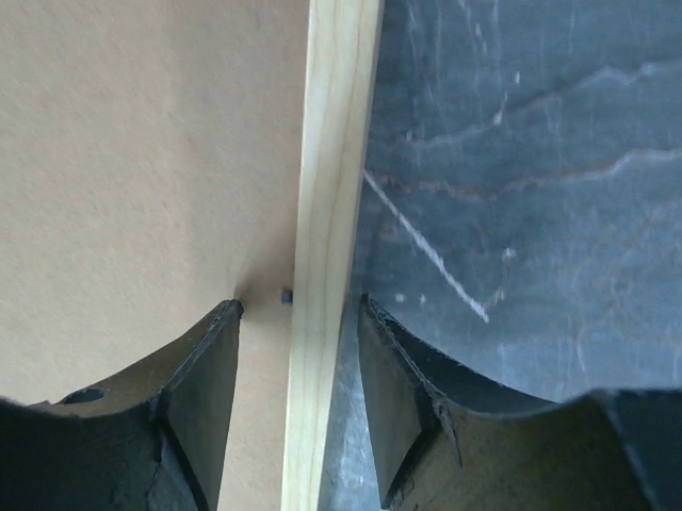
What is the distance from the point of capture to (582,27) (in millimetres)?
109

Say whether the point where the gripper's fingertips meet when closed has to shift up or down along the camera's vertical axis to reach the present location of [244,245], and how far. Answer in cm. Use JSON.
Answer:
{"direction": "up", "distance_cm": 2.1}

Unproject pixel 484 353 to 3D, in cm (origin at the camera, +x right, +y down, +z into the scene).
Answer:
(4.7, 3.2, 15.6)

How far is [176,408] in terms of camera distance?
0.229ft

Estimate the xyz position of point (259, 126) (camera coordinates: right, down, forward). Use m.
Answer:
(-0.023, -0.036, 0.126)

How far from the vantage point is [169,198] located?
139mm

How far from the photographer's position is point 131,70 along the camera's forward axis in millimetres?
122

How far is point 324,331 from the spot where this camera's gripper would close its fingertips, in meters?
0.012

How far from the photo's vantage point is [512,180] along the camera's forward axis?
12.8 centimetres

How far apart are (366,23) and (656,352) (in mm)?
127

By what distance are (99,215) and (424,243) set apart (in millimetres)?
105

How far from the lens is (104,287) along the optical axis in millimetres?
159

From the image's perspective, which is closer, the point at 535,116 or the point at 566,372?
the point at 535,116

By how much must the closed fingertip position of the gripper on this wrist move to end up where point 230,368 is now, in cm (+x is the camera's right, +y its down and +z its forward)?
(-1.6, 1.3, -2.6)

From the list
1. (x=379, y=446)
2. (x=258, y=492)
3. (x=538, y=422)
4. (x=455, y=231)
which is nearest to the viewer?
(x=538, y=422)

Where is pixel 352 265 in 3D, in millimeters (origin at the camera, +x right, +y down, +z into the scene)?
(3, 3, 148)

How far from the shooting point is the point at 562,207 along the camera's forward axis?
129 millimetres

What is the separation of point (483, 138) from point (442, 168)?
13mm

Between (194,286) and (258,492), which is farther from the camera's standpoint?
(258,492)

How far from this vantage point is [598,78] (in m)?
0.114

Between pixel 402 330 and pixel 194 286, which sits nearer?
pixel 402 330

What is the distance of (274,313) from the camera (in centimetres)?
15.4

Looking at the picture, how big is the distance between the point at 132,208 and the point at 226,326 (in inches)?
2.23

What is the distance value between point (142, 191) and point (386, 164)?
0.075m

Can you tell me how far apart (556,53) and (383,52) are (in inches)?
1.60

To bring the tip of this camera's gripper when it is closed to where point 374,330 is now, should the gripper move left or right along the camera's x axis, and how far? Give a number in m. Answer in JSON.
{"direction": "right", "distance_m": 0.022}

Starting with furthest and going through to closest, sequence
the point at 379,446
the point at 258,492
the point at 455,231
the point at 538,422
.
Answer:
the point at 258,492, the point at 455,231, the point at 379,446, the point at 538,422
